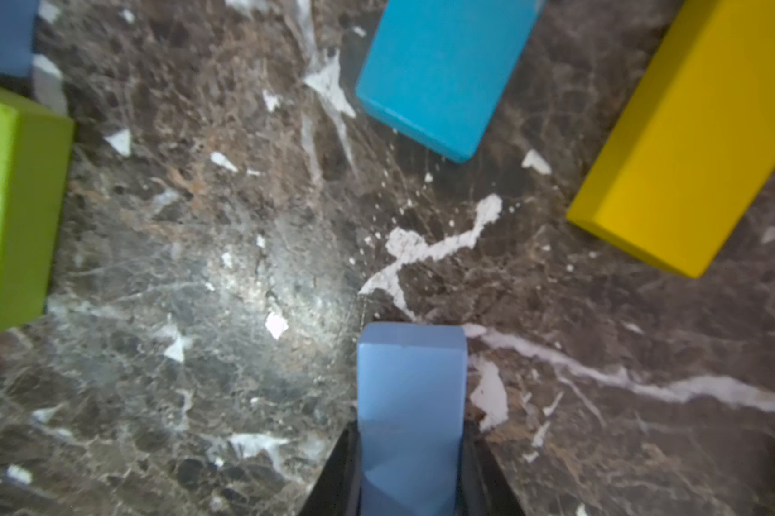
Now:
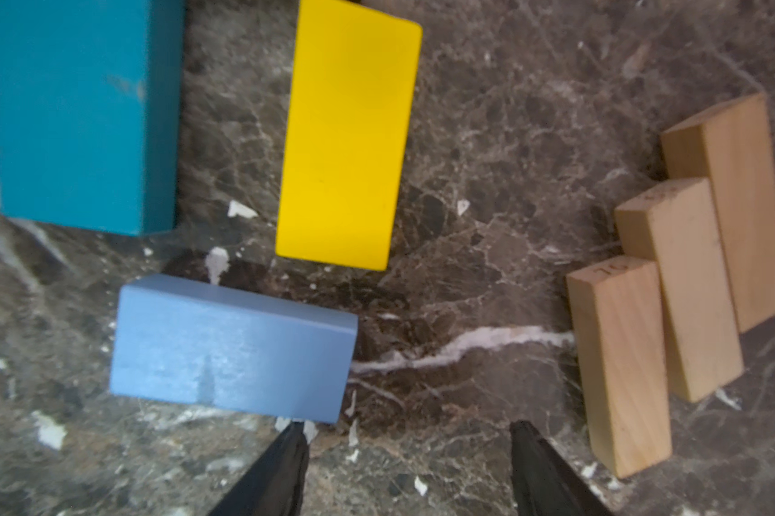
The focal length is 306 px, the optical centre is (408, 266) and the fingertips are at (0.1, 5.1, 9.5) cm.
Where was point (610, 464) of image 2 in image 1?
out of view
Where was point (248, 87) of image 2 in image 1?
[599, 31]
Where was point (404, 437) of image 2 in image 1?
[590, 459]
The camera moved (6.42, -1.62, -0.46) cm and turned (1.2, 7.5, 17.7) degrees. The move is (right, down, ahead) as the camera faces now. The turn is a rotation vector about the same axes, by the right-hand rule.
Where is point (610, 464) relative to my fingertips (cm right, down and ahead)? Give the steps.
Match in image 1: out of view, so can't triangulate
Depth ~ 11.8 cm
Right of the camera ~ 7.9 cm
Down from the camera ~ 7.1 cm
Offset = (right, down, depth) - fingertips = (7.9, 7.1, 11.8) - (0.1, 5.1, 9.5) = (7.8, 2.0, 2.3) cm
Between the fingers? no
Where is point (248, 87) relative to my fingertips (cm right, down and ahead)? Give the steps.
Match in image 1: (599, 31)
Lens distortion: small
Without the rotation = (599, 31) rotated by (-1.2, -7.5, -17.7) degrees = (474, 15)
Shift in x = 474 - 248 = 226 px
Pixels from centre = 474 - 408 = 66 px
Depth = (focal length * move right - pixels from centre * move ahead) / shift = (306 * 6.42 - 66 * (-0.46)) / 226 = (1964.52 - (-30.36)) / 226 = 1994.88 / 226 = 8.8 cm
Right of the camera ~ -4.6 cm
Down from the camera ~ -4.8 cm
Offset = (right, down, depth) - fingertips = (-4.6, -4.8, 8.8) - (0.1, 5.1, 9.5) = (-4.7, -9.9, -0.7) cm
Between the fingers? no
